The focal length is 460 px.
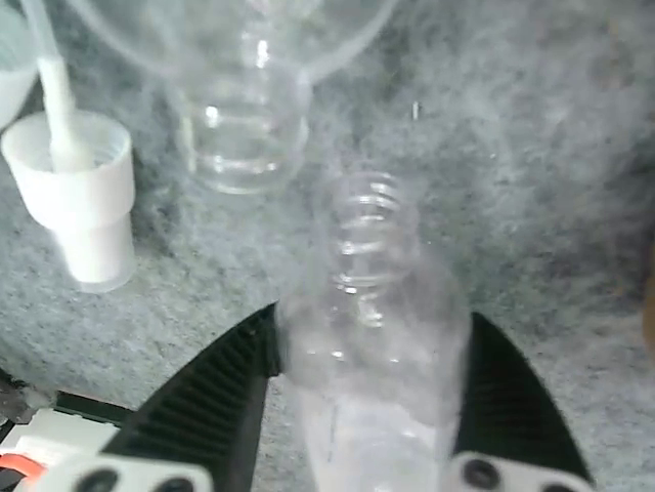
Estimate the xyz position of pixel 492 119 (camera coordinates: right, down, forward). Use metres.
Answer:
(0.030, -0.025, 0.090)

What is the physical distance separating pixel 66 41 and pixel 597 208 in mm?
114

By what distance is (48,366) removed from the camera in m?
0.180

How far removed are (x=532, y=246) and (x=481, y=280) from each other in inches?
0.58

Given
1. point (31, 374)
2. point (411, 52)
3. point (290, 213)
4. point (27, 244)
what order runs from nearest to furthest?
point (411, 52) → point (290, 213) → point (27, 244) → point (31, 374)

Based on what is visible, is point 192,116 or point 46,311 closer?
point 192,116

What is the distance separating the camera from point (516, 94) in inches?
3.39

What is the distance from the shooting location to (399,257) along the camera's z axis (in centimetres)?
10.3

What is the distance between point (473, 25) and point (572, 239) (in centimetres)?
5.1

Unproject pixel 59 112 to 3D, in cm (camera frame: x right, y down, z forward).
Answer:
(-5.3, -2.6, 8.9)

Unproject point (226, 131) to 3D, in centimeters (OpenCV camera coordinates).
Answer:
(-2.4, -2.5, 10.1)

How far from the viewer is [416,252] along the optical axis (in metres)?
0.103

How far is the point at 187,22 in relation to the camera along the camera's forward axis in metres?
0.088

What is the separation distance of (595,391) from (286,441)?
11.4 cm

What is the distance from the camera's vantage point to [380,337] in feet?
0.359

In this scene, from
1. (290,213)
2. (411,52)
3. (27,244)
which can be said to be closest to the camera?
(411,52)

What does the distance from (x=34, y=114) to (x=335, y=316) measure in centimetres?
8.0

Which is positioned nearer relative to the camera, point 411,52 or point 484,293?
point 411,52

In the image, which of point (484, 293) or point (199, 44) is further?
point (484, 293)

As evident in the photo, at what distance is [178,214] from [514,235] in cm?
8.2

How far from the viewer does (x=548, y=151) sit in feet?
0.300

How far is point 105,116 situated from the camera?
0.333 ft

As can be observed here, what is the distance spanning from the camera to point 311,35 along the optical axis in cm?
8.6
